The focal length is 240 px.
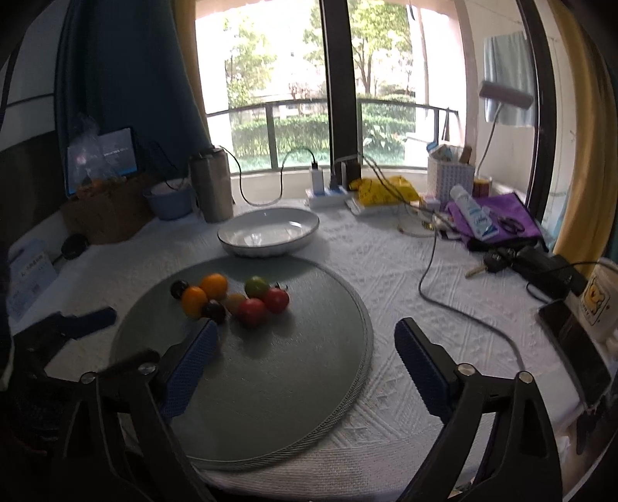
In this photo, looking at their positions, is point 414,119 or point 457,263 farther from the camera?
point 414,119

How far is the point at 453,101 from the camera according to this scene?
154.5cm

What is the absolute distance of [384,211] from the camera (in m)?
0.465

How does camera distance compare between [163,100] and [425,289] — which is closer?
[425,289]

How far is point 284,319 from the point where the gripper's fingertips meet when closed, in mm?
128

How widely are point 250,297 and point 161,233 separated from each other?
0.365m

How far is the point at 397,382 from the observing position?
0.172 m

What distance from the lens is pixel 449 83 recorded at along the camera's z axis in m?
1.446

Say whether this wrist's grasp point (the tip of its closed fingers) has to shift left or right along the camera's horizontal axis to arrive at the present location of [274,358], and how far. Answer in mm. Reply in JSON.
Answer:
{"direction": "left", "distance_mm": 30}

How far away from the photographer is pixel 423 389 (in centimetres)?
7.4

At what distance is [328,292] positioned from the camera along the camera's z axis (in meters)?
0.284

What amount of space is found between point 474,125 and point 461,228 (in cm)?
202.7

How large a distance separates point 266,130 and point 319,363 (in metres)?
2.034

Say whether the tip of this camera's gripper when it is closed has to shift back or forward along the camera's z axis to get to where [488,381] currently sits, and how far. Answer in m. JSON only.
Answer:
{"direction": "back", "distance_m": 0.076}

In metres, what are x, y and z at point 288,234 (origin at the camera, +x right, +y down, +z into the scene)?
(-0.029, -0.032, 0.418)

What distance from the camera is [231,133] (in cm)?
184.9

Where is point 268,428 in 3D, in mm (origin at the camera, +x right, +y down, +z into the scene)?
(-29, 136, 146)

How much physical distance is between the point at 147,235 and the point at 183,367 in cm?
53.0

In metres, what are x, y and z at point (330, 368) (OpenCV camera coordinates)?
(0.022, 0.103, 0.193)

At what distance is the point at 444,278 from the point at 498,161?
2.211 m

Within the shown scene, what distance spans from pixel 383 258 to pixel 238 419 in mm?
283

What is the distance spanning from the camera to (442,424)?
0.129 metres

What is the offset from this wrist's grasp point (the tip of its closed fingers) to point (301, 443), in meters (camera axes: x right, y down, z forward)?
(-0.004, 0.104, 0.004)

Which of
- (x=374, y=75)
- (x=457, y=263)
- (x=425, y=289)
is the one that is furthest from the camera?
(x=374, y=75)

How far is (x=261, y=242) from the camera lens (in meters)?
0.400

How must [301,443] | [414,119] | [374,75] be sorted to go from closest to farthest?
[301,443] → [374,75] → [414,119]

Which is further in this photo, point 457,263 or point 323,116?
point 323,116
